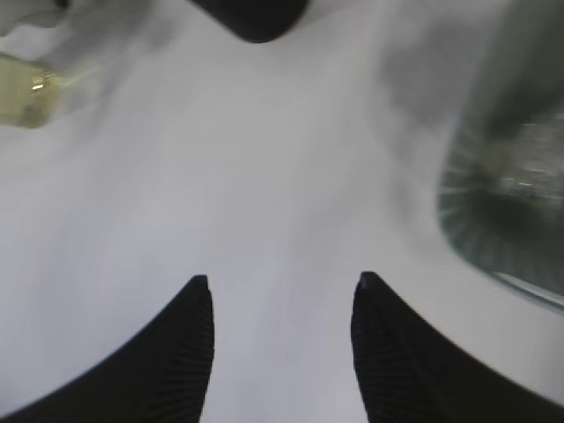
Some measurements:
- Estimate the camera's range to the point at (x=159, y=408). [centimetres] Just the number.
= 7.2
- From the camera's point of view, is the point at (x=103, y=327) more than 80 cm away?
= No.
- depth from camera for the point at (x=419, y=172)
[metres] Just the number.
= 0.298
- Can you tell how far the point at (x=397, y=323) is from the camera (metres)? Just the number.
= 0.089
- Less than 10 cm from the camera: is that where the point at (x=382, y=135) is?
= No.
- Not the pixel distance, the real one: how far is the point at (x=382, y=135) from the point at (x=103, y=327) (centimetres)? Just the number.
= 30.3
